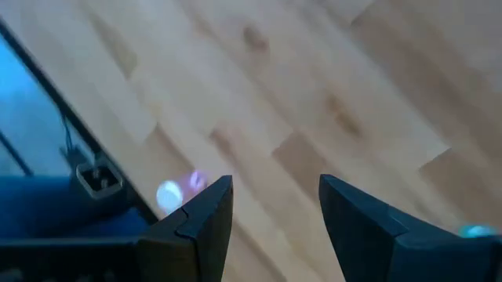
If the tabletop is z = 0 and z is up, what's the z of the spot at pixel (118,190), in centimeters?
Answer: Approximately 2.2 centimeters
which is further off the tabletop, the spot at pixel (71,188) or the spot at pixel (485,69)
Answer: The spot at pixel (71,188)
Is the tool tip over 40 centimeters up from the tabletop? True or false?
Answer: False
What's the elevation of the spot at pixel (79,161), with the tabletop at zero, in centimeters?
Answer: Approximately 3.7 centimeters
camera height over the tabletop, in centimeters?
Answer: Approximately 26.6 centimeters
